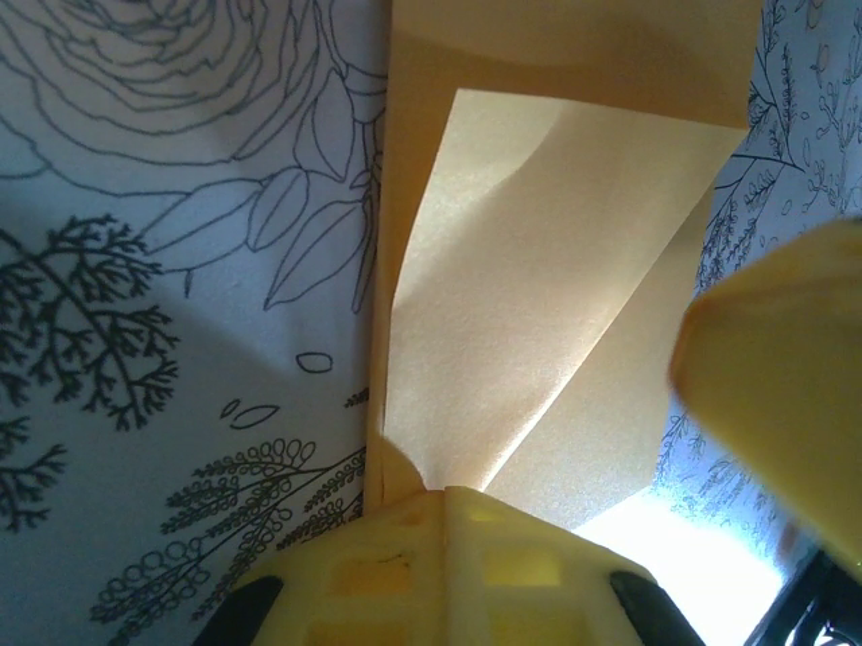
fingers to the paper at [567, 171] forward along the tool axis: 2.2 cm.
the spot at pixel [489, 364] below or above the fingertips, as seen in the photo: Above.
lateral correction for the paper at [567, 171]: Right.
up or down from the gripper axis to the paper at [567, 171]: Up.
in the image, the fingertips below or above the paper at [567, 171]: Below.
